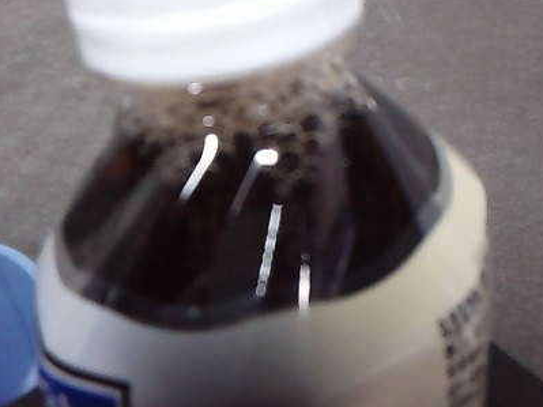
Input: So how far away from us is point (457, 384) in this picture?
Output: around 6.6 cm
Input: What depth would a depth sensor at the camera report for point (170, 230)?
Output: around 6.5 cm
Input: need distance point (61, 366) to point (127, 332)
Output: around 0.9 cm
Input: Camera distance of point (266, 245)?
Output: around 6.2 cm
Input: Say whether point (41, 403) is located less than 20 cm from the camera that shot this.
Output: yes
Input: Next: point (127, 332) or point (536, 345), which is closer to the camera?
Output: point (127, 332)
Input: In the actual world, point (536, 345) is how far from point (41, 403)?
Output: around 23.5 cm
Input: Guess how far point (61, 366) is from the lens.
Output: around 6.6 cm
